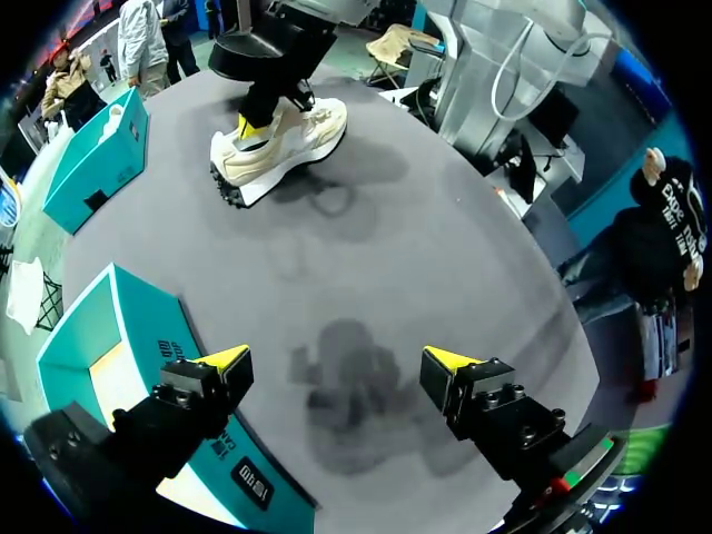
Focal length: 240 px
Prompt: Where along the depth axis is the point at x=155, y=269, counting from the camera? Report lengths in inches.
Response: About 11.4 inches from the camera.

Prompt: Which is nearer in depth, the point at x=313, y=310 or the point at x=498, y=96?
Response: It looks like the point at x=313, y=310 is nearer.

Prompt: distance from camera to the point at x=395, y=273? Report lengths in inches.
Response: Close to 12.8 inches.

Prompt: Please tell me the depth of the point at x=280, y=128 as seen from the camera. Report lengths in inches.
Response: 11.2 inches, roughly.

